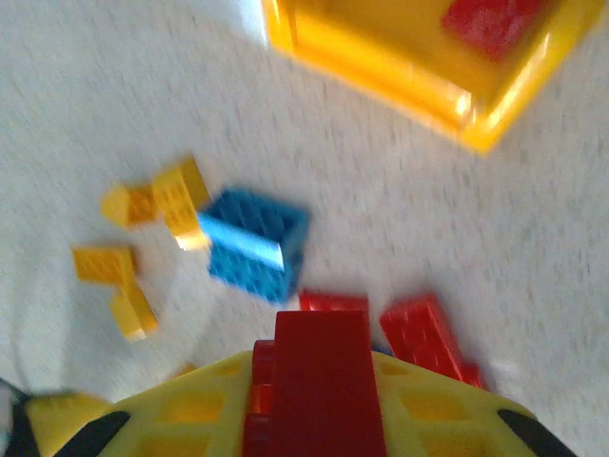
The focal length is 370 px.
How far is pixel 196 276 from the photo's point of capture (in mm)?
299

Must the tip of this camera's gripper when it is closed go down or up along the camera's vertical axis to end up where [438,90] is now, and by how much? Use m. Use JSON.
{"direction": "up", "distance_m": 0.094}

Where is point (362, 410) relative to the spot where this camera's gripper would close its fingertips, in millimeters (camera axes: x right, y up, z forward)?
(8, 5, -31)

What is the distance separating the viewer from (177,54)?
25.5 cm

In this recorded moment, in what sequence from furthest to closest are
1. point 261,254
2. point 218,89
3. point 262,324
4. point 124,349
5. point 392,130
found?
point 124,349
point 262,324
point 218,89
point 261,254
point 392,130

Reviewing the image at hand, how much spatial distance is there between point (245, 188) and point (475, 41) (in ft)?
0.52

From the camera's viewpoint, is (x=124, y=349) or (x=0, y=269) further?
(x=0, y=269)

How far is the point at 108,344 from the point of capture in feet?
1.23

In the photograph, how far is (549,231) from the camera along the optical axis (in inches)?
7.31

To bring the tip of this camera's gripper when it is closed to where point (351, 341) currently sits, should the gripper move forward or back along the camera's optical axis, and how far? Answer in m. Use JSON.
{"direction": "back", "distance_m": 0.020}

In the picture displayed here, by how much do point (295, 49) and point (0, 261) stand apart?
0.45 metres

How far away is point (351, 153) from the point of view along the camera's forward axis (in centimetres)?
22.0

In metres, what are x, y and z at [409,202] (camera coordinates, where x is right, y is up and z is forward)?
(0.059, 0.017, 0.212)

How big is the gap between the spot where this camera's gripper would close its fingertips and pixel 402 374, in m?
0.03

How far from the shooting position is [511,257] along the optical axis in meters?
0.20

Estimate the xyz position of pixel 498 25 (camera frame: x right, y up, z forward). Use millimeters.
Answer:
(82, 88, 157)

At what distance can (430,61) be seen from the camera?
155 millimetres

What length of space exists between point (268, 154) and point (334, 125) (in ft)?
0.16

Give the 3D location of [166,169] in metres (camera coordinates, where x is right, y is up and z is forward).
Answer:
(-0.100, 0.045, 0.267)

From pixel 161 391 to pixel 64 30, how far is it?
341 millimetres

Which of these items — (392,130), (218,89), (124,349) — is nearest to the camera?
(392,130)

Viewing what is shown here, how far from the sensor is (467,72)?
153 millimetres

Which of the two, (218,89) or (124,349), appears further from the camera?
(124,349)

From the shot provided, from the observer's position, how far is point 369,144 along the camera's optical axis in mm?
214

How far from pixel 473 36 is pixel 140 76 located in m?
0.23

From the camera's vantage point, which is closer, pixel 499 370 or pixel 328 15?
pixel 328 15

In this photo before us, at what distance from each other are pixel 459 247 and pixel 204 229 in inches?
6.11
